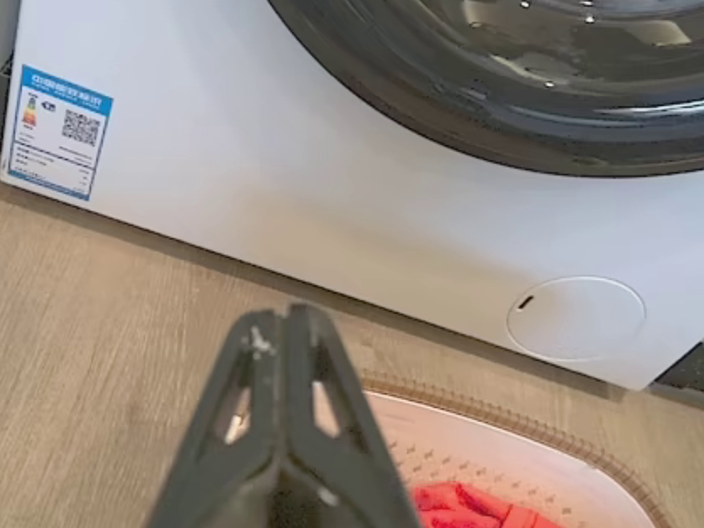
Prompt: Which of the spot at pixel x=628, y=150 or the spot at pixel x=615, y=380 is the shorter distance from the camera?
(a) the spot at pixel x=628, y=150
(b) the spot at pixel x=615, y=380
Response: a

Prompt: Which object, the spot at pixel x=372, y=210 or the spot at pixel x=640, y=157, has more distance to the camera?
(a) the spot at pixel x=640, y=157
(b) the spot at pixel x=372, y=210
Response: b

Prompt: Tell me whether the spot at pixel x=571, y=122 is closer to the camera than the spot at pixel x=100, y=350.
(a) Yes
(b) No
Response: a

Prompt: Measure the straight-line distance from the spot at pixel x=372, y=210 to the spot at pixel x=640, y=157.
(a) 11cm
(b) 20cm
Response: b

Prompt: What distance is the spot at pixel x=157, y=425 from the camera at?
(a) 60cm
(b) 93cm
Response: a

